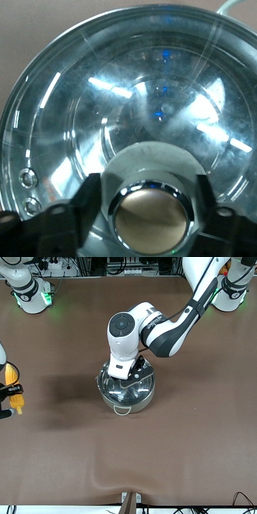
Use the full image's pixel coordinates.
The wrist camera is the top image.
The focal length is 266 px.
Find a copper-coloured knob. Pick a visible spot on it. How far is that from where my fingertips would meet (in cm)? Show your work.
Where the fingertips would meet: at (148, 196), depth ~ 16.4 cm
Copper-coloured knob: at (150, 219), depth ~ 13.7 cm
Ahead = object depth - fingertip depth = 13.7 - 16.4 = -2.7 cm
Right of the fingertips ~ 0.3 cm
Down from the fingertips ~ 0.2 cm
Distance = sqrt(ahead**2 + right**2 + down**2) = sqrt((-2.7)**2 + 0.3**2 + 0.2**2) = 2.7 cm
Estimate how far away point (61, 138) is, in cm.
20.8
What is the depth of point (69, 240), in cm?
8.8
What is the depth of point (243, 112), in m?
0.21
